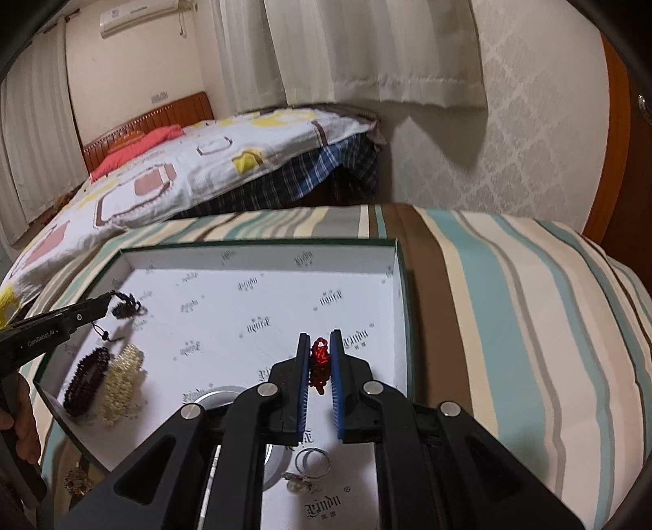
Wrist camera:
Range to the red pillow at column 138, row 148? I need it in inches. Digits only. 54.8
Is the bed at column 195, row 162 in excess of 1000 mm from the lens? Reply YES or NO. NO
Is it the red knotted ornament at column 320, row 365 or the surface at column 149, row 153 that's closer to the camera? red knotted ornament at column 320, row 365
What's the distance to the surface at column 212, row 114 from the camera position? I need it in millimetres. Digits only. 1978
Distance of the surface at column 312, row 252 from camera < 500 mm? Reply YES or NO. YES
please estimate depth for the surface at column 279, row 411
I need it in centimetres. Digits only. 7.1
